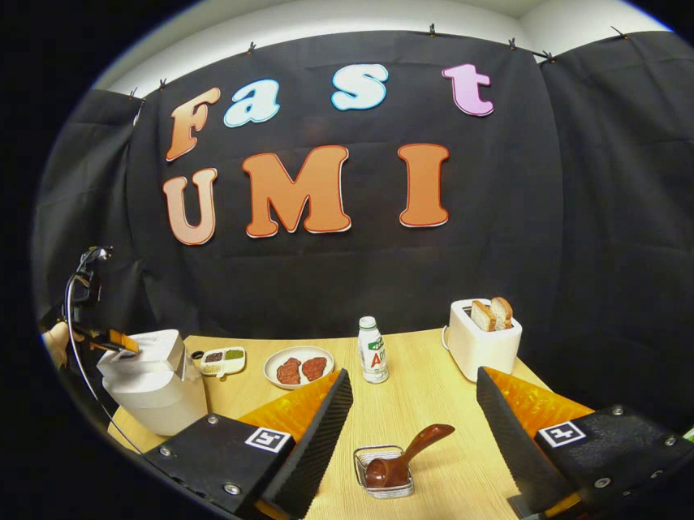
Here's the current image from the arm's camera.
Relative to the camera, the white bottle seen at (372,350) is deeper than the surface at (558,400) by 46.2cm.
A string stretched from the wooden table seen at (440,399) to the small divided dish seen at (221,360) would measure 65.0cm.
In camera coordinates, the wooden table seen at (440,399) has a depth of 45.2cm.
